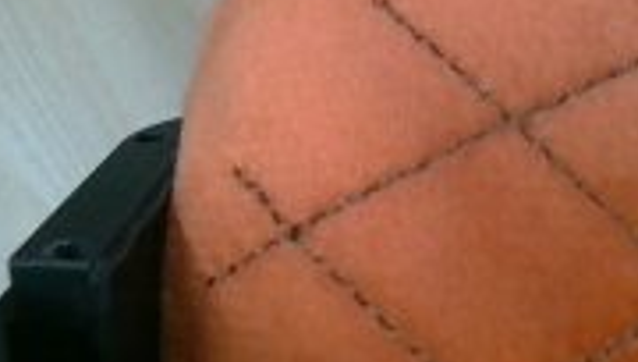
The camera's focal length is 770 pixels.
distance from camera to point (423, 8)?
From the viewpoint of this photo, point (423, 8) is 61 millimetres away.

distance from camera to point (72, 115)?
From the viewpoint of this photo, point (72, 115) is 216 millimetres away.

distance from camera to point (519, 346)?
From the viewpoint of this photo, point (519, 346) is 63 millimetres away.

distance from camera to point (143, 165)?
From the viewpoint of this photo, point (143, 165) is 86 millimetres away.

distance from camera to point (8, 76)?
From the viewpoint of this photo, point (8, 76) is 221 millimetres away.

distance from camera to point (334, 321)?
From the viewpoint of this photo, point (334, 321) is 65 millimetres away.

